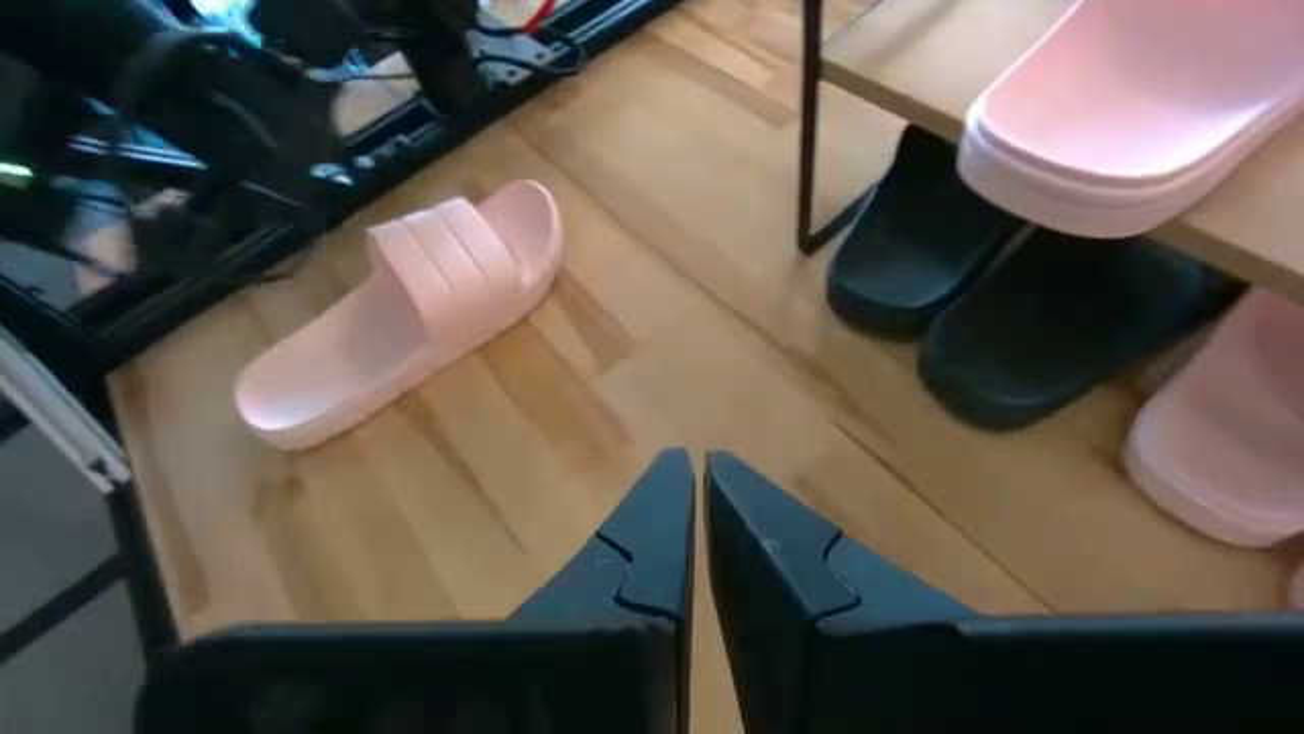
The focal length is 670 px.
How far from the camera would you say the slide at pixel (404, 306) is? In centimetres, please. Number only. 45.0
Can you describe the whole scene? A dark two-jawed gripper points at a wooden surface where a pink slide sandal lies on its own. On the right, more pink and black sandals sit on and under a small rack with a wooden shelf. Dark frame bars, cables and blurry equipment fill the upper left.
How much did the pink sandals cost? The photo doesn't show a price, so I can't tell what they cost.
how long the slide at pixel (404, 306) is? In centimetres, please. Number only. 24.8
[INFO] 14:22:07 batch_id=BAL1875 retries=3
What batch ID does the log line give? The batch ID is BAL1875.
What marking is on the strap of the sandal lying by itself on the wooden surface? Its strap has raised bands running across it, separated by grooves.
